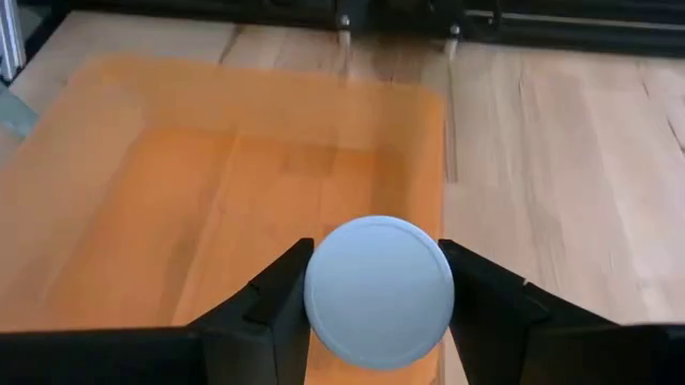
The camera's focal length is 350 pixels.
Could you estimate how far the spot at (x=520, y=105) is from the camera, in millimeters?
328 millimeters.
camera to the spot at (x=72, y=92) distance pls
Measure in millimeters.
240 millimeters.
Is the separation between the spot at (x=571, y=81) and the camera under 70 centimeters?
Yes.
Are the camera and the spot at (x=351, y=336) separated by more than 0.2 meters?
No.
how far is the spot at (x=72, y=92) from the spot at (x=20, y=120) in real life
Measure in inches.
3.8 inches.
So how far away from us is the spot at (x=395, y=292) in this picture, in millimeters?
83 millimeters.
